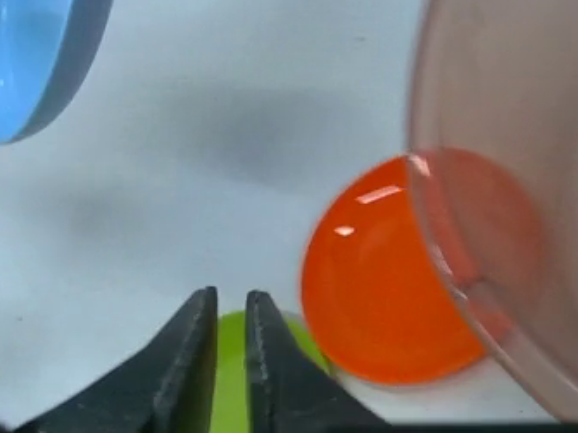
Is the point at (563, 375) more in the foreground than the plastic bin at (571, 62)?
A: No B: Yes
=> B
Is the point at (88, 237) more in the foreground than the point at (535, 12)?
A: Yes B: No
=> B
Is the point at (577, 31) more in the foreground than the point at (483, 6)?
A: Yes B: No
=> B
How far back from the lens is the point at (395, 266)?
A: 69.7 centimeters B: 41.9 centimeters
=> B
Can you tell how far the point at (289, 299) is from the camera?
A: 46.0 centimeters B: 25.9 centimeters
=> A
